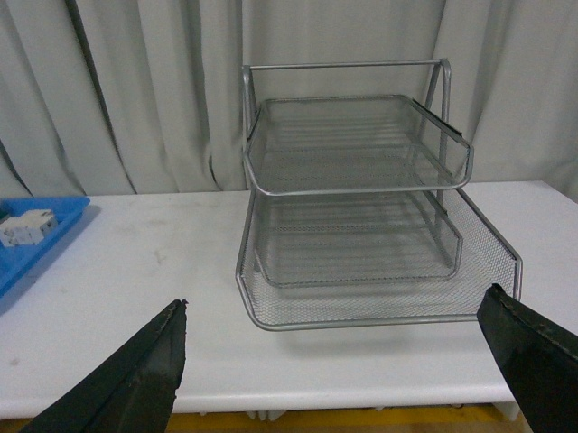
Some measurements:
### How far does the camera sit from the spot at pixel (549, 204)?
About 0.655 metres.

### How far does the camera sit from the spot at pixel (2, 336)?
About 0.433 metres.

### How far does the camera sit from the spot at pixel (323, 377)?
About 0.373 metres.

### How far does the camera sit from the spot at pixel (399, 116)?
About 0.667 metres.

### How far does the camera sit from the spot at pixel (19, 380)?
About 0.384 metres.

